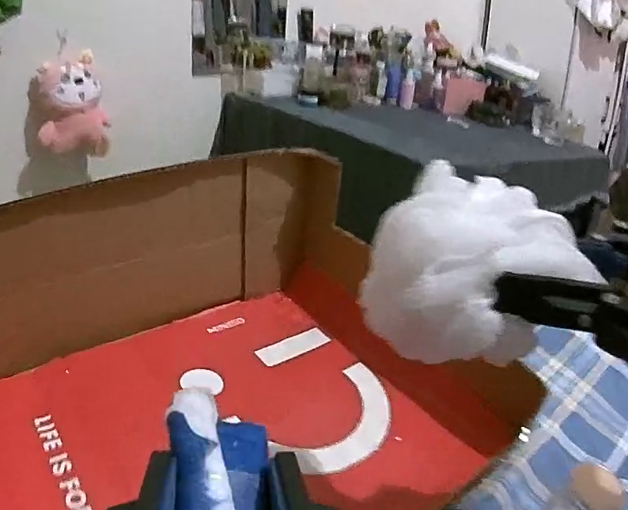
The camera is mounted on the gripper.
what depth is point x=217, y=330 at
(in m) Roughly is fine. 0.42 metres
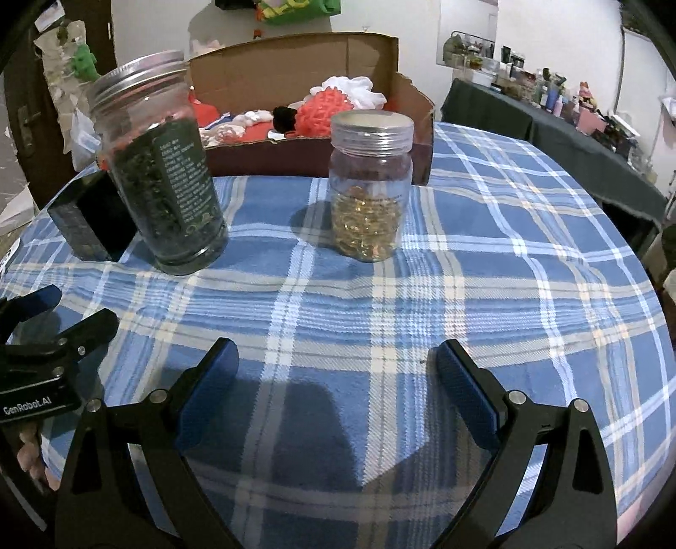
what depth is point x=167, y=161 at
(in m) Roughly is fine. 0.10 metres
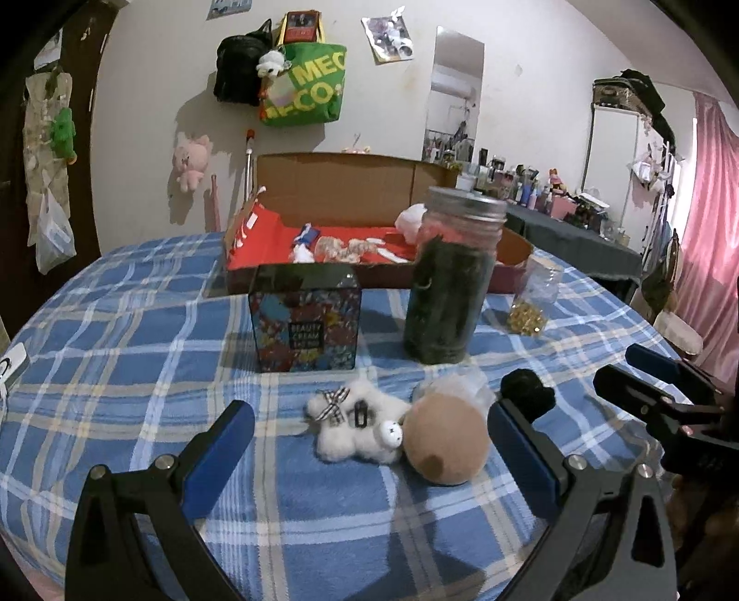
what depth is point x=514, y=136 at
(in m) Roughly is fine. 1.23 metres
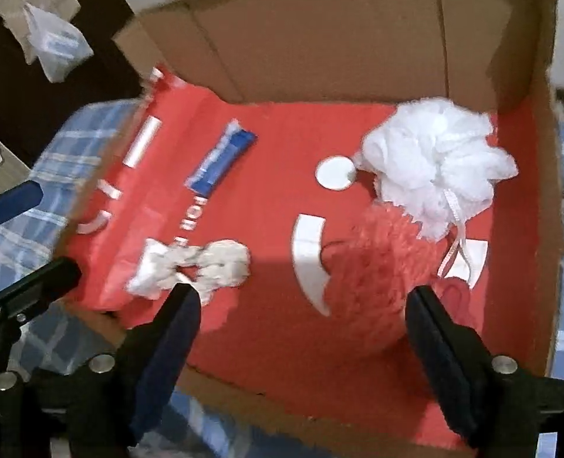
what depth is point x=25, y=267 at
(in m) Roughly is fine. 0.40 metres
